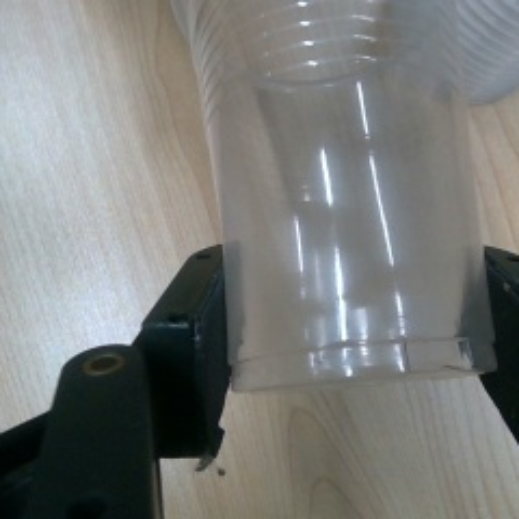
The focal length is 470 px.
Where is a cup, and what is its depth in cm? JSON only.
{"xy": [334, 102], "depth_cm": 8.0}
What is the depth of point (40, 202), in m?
0.176
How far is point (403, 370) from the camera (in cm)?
7.6
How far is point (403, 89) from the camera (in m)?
0.081
